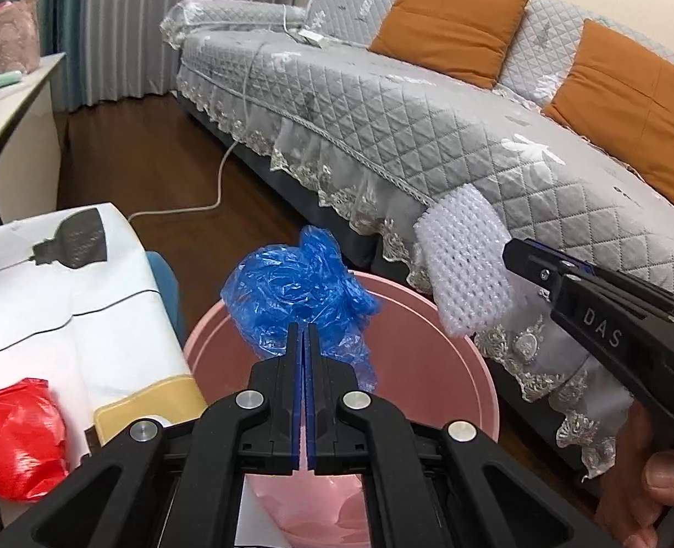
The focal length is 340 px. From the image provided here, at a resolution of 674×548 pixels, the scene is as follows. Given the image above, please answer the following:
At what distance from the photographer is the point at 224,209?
2.839ft

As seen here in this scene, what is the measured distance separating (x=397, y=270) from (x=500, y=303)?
0.455 meters

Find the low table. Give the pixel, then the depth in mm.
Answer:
(84,330), 163 mm

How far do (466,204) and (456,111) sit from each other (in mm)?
298

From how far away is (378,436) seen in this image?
0.069 metres

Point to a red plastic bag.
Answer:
(10, 443)

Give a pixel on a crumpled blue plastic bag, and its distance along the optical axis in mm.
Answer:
(298, 291), 131 mm

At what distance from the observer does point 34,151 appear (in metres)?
0.317

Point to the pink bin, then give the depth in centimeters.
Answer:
[469, 385], 27.8 centimeters

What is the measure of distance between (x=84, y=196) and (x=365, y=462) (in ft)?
3.511

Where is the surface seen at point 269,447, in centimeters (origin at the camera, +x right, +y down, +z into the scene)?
(-1.4, 3.9, 6.8)

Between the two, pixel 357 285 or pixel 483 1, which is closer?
pixel 357 285

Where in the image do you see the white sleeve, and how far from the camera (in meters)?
[463, 264], 0.196 meters

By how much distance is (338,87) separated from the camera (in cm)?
55.2

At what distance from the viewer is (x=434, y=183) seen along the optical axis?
1.540 feet

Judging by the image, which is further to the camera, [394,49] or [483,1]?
[394,49]

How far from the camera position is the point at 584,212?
31.6 centimetres

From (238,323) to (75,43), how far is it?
6.807 feet

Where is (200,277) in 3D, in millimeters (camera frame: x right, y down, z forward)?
(-284, 10, 667)

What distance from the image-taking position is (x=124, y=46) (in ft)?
4.308

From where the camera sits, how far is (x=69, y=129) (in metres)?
1.130

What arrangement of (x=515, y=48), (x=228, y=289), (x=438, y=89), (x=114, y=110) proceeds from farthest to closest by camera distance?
(x=114, y=110) → (x=515, y=48) → (x=438, y=89) → (x=228, y=289)
